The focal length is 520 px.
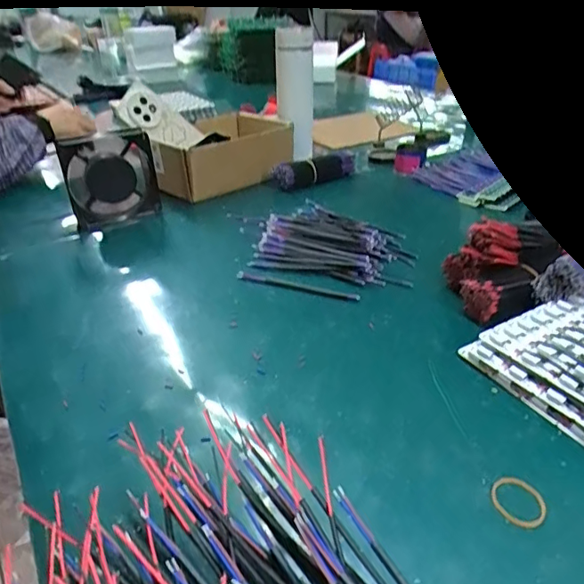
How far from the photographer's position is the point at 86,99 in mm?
1621

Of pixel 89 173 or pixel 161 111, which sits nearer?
pixel 89 173

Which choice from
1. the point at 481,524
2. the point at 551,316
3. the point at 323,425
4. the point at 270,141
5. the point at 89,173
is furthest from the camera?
the point at 270,141

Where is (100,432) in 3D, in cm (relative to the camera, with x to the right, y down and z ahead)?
(-15.0, 11.0, 40.7)

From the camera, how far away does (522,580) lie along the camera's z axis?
0.306m

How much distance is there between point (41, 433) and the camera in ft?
1.342

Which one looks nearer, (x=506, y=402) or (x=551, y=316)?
(x=506, y=402)

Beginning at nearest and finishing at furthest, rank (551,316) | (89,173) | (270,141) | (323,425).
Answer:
(323,425) → (551,316) → (89,173) → (270,141)

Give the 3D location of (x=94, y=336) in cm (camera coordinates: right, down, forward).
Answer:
(-20.0, 4.5, 52.7)

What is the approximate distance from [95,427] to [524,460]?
0.328 meters

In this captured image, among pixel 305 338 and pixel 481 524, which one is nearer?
pixel 481 524

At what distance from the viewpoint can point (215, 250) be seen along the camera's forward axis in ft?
2.175

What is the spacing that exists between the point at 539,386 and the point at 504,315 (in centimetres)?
9.3

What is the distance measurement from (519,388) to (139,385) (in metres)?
0.327

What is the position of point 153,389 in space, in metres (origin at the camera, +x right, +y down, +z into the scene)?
(-0.121, 0.085, 0.452)

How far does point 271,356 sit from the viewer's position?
0.486 m

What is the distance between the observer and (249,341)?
19.86 inches

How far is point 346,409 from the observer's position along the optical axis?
0.428m

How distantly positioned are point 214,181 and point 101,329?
38.8 centimetres

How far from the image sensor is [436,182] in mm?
860

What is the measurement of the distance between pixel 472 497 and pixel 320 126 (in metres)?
1.012

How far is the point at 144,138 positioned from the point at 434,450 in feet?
1.992

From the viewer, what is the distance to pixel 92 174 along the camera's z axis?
29.45 inches
